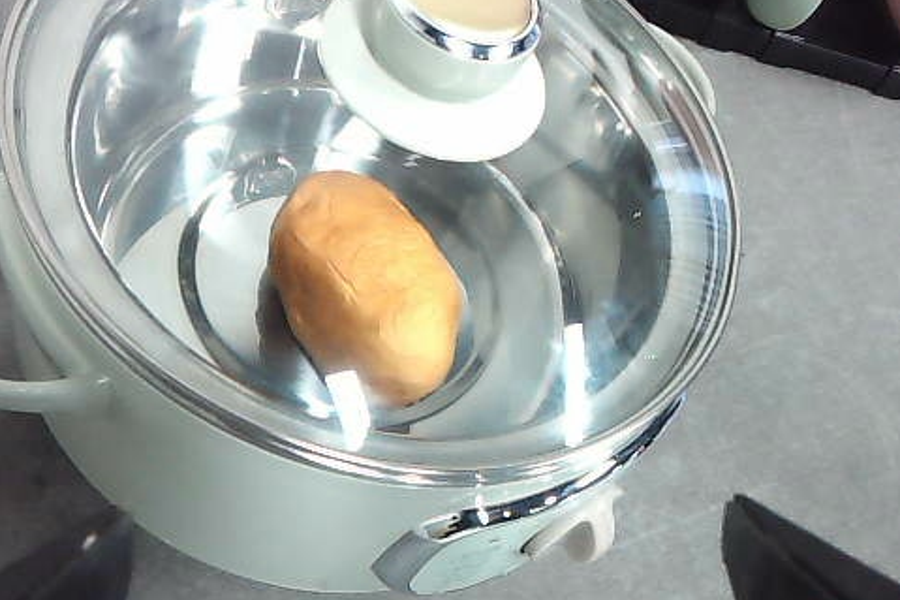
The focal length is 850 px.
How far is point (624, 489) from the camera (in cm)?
40.7
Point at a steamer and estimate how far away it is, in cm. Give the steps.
Position in the image: (258, 499)
Edges: (1, 51), (676, 412)
Size in the image = √((676 - 1)² + (412 - 51)²) = 765 px
Real size ≈ 22.7 cm
Depth = focal length × real size / size in the image = 850 × 22.7 / 765 = 25.2 cm
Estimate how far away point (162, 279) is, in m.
0.33
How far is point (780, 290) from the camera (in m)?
0.50
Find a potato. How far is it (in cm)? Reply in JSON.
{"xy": [365, 284], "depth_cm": 29.2}
